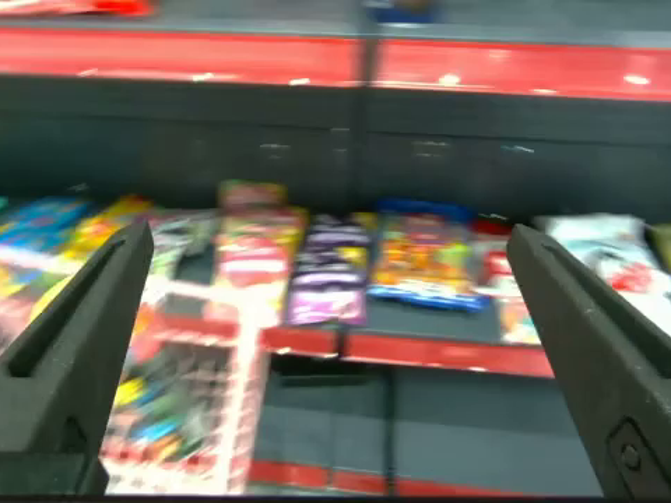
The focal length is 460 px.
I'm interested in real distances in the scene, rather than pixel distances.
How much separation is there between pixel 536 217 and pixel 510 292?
235mm

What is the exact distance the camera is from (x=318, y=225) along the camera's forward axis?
833 mm

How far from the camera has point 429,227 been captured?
0.809 metres

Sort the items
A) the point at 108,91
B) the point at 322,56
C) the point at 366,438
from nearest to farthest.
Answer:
the point at 322,56 → the point at 108,91 → the point at 366,438

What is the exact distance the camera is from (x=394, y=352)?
0.684 m

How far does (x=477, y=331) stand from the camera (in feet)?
2.259

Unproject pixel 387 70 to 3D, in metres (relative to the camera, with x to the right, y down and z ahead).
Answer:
(0.045, -0.158, 0.405)

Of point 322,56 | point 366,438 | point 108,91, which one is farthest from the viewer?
point 366,438

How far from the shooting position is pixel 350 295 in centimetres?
70.4

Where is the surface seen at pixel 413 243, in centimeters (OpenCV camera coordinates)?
(12.8, -1.2, 77.5)

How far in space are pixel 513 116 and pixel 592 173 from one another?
0.622 ft

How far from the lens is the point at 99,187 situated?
2.889 feet

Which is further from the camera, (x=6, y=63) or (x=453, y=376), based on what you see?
(x=453, y=376)

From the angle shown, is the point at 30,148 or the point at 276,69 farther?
the point at 30,148

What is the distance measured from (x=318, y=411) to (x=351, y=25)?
80.0 centimetres

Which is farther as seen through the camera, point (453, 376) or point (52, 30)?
point (453, 376)

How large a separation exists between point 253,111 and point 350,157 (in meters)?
0.186

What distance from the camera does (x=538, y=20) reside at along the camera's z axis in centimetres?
44.7

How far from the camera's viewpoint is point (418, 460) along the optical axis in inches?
37.07

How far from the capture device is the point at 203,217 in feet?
2.775

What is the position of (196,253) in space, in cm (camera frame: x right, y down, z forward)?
(-23.9, 0.4, 76.6)

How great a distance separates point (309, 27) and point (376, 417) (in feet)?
2.683

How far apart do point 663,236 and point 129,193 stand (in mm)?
1004
